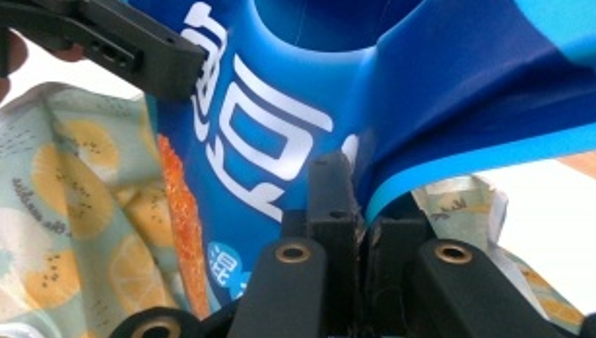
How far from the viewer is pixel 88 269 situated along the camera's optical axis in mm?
172

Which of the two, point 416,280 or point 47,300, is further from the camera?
point 47,300

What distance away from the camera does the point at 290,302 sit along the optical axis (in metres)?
0.059

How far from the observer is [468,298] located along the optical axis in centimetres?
6.0

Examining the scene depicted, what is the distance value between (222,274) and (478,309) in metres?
0.091

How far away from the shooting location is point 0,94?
181 mm

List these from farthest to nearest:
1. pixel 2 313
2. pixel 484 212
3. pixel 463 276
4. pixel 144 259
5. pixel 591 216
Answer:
pixel 591 216 > pixel 144 259 > pixel 484 212 > pixel 2 313 > pixel 463 276

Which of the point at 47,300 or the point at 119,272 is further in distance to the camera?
the point at 119,272

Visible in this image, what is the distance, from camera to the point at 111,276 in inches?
7.18

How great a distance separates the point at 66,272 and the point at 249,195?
0.090 metres

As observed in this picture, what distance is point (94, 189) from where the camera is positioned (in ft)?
0.683

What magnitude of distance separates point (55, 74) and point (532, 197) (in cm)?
40.6

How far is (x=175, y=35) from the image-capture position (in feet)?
0.457

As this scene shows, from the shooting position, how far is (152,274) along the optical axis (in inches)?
8.23

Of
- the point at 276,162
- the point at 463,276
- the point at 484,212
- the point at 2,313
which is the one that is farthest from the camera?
the point at 484,212

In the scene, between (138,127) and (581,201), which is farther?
(581,201)

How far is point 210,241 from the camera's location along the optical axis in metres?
0.138

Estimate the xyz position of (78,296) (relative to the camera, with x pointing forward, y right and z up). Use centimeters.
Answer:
(16.0, -8.3, -4.8)

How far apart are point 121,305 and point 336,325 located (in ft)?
0.431

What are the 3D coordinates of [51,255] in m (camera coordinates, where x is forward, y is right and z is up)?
(0.164, -0.095, -0.033)

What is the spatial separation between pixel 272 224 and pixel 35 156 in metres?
0.129

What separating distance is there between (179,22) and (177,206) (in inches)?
2.61

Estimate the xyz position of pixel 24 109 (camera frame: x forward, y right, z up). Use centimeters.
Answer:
(19.0, -12.2, 2.7)
